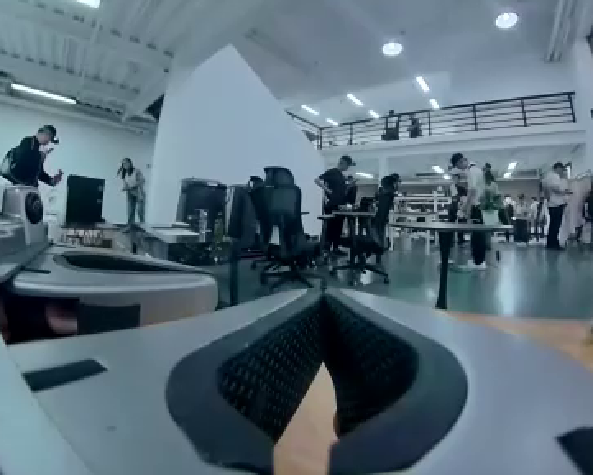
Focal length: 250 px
[request] Find the distance between the point at <220, 188> and the camera. Report lengths in m.
[reply] 3.15 m
[request] what depth is the point at <493, 56> at
Report lengths in m.
[reply] 4.01 m
[request] From the camera, how far is the point at <403, 247>, in m?
[reply] 4.76 m
[request] The point at <217, 63> nearer to the lens than the point at <280, 161>?
[reply] Yes
[request] Not the pixel distance, the real one: how far is the point at <243, 86> from the point at <403, 247>, in m?
[reply] 4.25 m
[request] Estimate how far from the lens the point at <243, 86> is. Report lengths in m.
[reply] 3.58 m
[request] For this image, determine the depth of the point at <455, 281>. Report lengths in m.
[reply] 2.57 m
